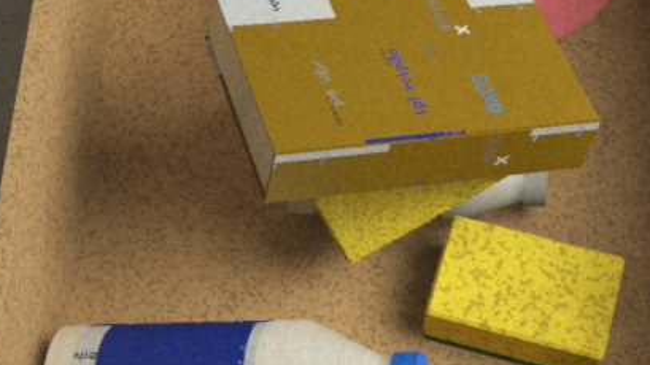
Prompt: What's the distance from my viewpoint to the spot at pixel (210, 97)?
Response: roughly 1024 mm

Prompt: What is the distance between the camera and the spot at pixel (108, 42)?
Response: roughly 1045 mm

Prompt: Camera-to-spot at pixel (580, 224) range?
Response: roughly 979 mm

Prompt: How far from the camera would you say the spot at pixel (189, 324) is?
Response: roughly 851 mm

Prompt: What depth would a depth sensor at the camera report for the spot at pixel (75, 341)?
Response: roughly 855 mm

